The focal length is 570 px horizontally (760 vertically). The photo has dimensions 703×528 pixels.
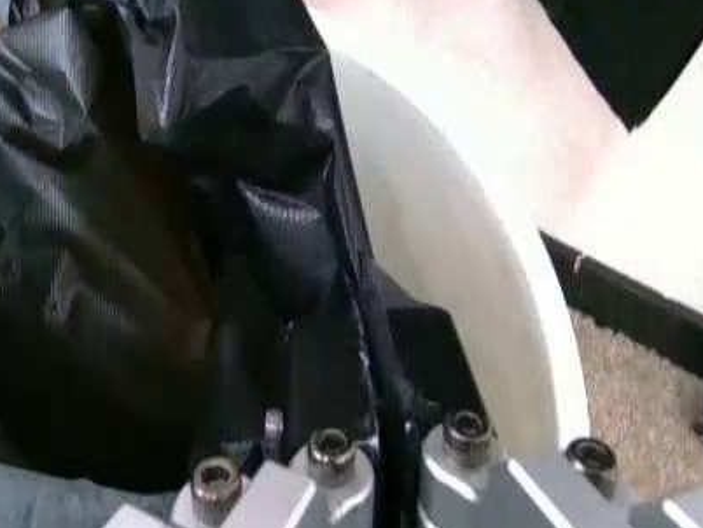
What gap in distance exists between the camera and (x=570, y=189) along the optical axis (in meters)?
0.50

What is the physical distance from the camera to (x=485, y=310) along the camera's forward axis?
231 mm

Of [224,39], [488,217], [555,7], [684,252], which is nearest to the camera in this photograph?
[224,39]

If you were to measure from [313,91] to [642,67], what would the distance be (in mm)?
266

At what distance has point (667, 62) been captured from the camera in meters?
0.32

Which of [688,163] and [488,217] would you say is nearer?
[488,217]

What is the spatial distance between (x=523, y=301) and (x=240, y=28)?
12.9cm

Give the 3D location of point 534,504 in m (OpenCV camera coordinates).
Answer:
(0.024, 0.024, 0.078)

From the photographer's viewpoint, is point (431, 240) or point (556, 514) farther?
point (431, 240)

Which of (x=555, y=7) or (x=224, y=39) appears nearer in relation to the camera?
(x=224, y=39)

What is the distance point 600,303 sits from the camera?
0.55 meters

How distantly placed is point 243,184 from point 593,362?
0.49 m

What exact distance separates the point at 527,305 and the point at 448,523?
0.426ft

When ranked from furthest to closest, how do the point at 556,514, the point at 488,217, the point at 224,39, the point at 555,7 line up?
the point at 555,7 > the point at 488,217 > the point at 224,39 > the point at 556,514

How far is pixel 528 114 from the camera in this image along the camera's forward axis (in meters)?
0.47

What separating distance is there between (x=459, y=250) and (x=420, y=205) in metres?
0.02

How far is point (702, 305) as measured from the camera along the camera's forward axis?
522 millimetres

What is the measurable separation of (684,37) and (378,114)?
0.580ft

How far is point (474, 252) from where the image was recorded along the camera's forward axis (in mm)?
232

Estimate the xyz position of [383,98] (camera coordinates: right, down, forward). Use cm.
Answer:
(1.3, -5.3, 24.7)

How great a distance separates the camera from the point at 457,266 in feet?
0.79

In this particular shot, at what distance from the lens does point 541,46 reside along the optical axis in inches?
17.20

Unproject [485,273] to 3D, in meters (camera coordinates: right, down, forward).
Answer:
(0.052, 0.003, 0.229)
